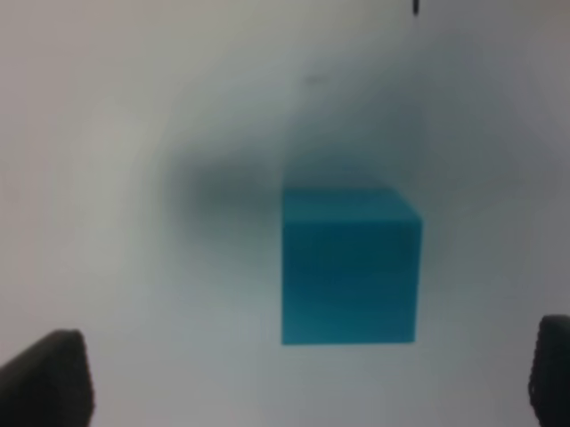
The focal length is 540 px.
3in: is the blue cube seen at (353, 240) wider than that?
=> No
